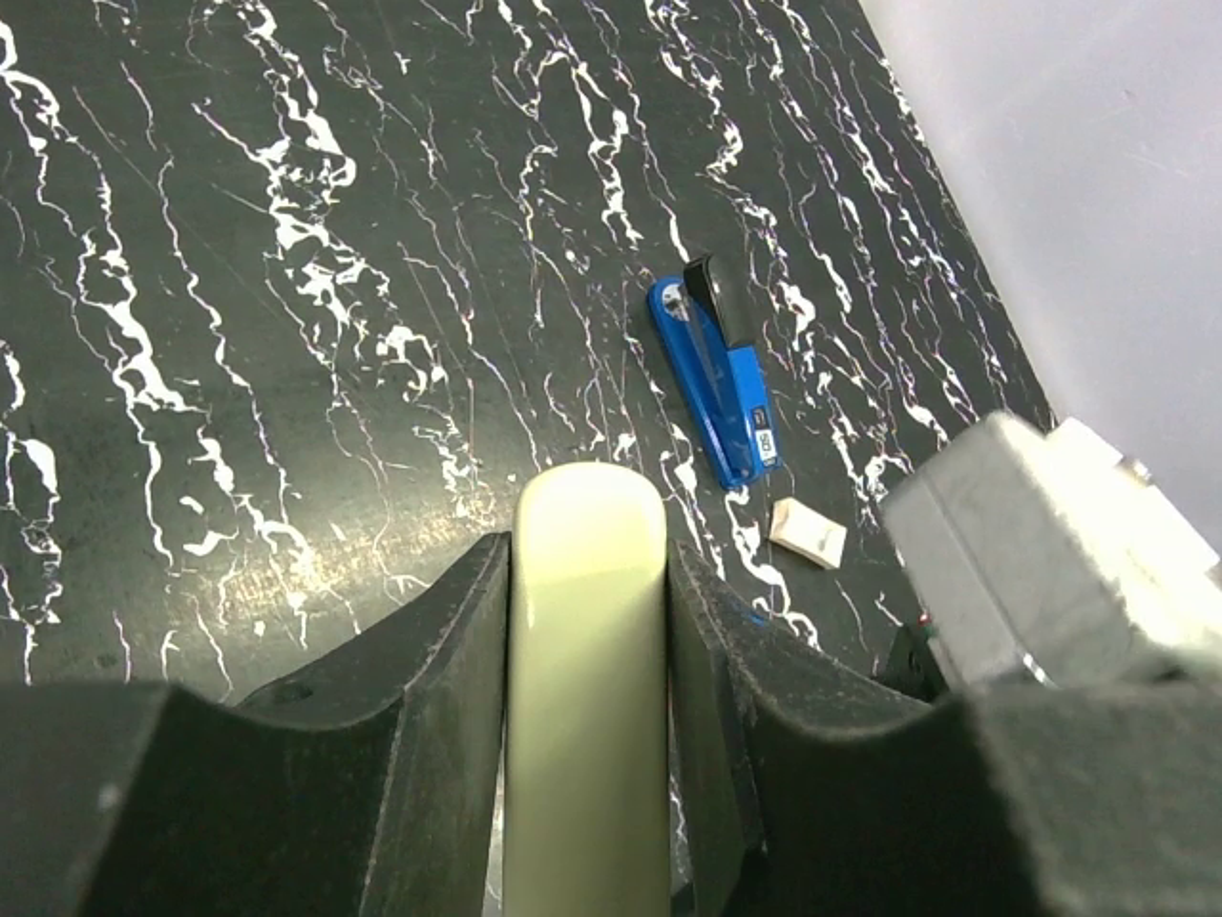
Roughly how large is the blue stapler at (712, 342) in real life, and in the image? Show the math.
Actual span: about 14.2 cm
Edges: (684, 270), (764, 472)
Apparent span = sqrt((764 - 684)^2 + (472 - 270)^2) = 217 px
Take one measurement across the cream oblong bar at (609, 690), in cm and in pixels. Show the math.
Actual span: about 2.6 cm
Edges: (508, 690), (665, 690)
Apparent span = 665 - 508 = 157 px
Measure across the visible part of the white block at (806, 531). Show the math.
Actual span: about 5.7 cm
Edges: (773, 515), (843, 550)
Apparent span = sqrt((843 - 773)^2 + (550 - 515)^2) = 78 px
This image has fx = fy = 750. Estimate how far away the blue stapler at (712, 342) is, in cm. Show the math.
Distance from the camera = focal length * actual span / apparent span = 750 * 14.2 / 217 = 49.1 cm
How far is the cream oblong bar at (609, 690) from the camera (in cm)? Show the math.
Distance from the camera = focal length * actual span / apparent span = 750 * 2.6 / 157 = 12.4 cm
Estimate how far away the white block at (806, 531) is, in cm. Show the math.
Distance from the camera = focal length * actual span / apparent span = 750 * 5.7 / 78 = 54.8 cm
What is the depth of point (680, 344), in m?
0.508
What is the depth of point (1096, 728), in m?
0.033
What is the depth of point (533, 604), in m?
0.126
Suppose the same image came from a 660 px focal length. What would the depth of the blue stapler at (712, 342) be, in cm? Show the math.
Distance from the camera = focal length * actual span / apparent span = 660 * 14.2 / 217 = 43.2 cm
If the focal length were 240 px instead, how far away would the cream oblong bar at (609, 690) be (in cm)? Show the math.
Distance from the camera = focal length * actual span / apparent span = 240 * 2.6 / 157 = 4.0 cm
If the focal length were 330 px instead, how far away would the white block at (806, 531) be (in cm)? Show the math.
Distance from the camera = focal length * actual span / apparent span = 330 * 5.7 / 78 = 24.1 cm
